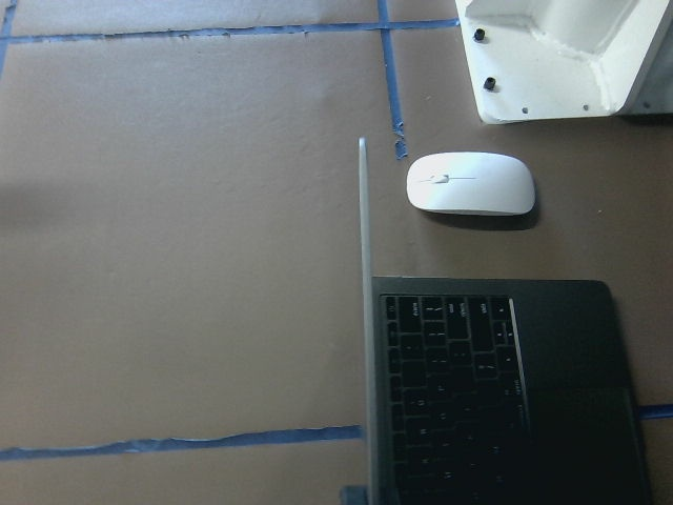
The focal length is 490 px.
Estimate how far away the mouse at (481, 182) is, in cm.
43.2
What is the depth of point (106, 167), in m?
0.454
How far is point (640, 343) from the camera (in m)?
0.399
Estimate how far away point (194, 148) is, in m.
0.462
